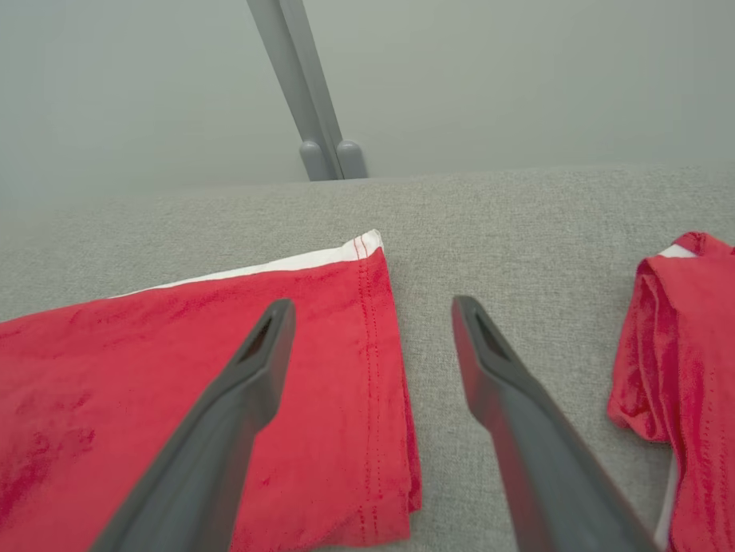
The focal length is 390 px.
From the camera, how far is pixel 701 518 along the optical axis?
124 millimetres

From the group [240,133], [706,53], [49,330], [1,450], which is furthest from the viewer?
[240,133]

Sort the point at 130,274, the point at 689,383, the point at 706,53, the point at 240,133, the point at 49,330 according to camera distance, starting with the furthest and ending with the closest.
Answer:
1. the point at 240,133
2. the point at 706,53
3. the point at 130,274
4. the point at 49,330
5. the point at 689,383

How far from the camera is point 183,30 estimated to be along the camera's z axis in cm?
55.4

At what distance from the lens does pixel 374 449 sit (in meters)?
0.165

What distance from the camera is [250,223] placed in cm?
32.1

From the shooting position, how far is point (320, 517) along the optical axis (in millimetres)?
152

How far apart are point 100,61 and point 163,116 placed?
11.9cm

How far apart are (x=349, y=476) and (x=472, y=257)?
0.143 metres

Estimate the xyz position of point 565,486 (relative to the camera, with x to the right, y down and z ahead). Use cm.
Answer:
(3.1, 3.3, 6.2)

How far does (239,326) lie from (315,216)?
4.61 inches

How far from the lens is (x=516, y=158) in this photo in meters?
0.592

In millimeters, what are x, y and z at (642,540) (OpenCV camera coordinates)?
(38, 36, 53)

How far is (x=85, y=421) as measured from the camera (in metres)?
0.198

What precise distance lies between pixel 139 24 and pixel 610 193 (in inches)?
25.82

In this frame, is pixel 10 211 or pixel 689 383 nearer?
pixel 689 383

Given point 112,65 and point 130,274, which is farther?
point 112,65

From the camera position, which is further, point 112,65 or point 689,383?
point 112,65

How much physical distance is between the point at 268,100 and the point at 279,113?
26 mm

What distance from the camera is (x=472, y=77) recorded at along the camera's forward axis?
0.516 m

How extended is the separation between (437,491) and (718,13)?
56.5 centimetres

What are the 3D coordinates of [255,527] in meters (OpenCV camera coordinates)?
(-0.043, 0.098, 0.150)

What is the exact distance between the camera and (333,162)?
0.677m
